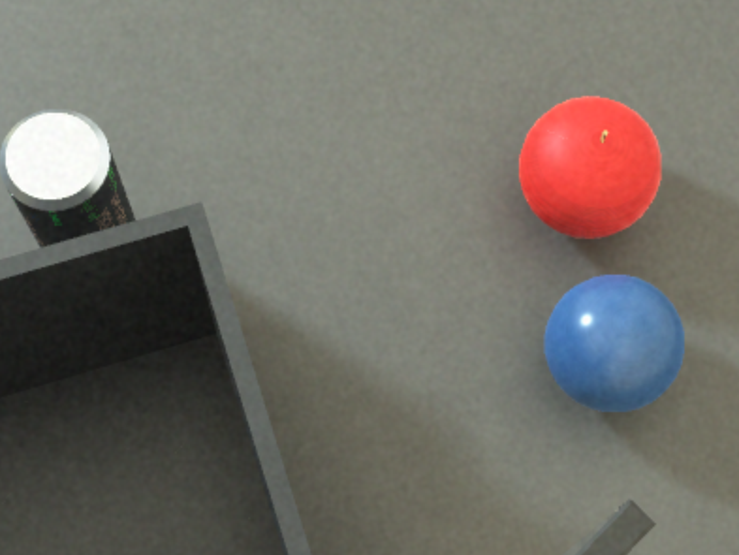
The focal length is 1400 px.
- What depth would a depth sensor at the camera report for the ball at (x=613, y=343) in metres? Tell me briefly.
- About 0.714m from the camera.
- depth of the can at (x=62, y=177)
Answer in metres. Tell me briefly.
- Approximately 0.668m.
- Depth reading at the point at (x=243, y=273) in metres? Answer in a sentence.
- The point at (x=243, y=273) sits about 0.796m away.
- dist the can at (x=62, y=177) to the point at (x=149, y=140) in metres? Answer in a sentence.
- That's roughly 0.158m.
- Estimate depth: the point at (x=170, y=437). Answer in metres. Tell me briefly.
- Roughly 0.761m from the viewpoint.
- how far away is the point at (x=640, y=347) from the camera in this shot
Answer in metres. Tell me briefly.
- About 0.714m.
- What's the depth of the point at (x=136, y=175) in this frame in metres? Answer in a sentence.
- The camera is 0.814m from the point at (x=136, y=175).
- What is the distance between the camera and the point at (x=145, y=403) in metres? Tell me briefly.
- Roughly 0.767m from the viewpoint.
